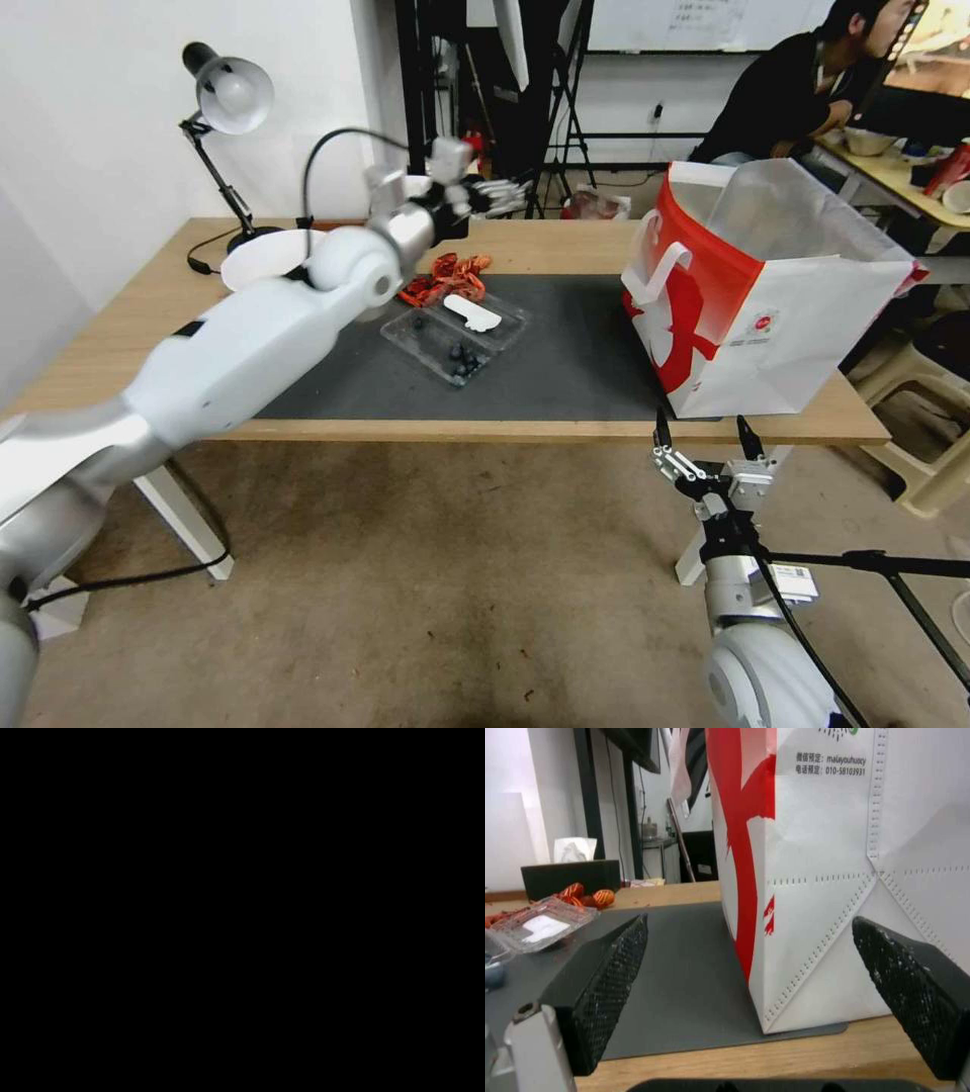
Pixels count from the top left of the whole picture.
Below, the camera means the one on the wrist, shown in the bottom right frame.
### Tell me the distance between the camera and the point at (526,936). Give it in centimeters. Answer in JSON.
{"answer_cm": 38.3}

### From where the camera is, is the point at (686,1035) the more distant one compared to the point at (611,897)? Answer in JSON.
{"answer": false}

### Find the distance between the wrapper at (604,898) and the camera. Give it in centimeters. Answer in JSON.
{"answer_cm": 57.9}

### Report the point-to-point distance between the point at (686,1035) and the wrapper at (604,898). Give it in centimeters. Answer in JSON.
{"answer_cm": 46.1}

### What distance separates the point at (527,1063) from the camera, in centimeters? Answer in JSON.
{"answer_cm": 6.3}

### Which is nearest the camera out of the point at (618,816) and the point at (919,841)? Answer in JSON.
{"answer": "point at (919,841)"}

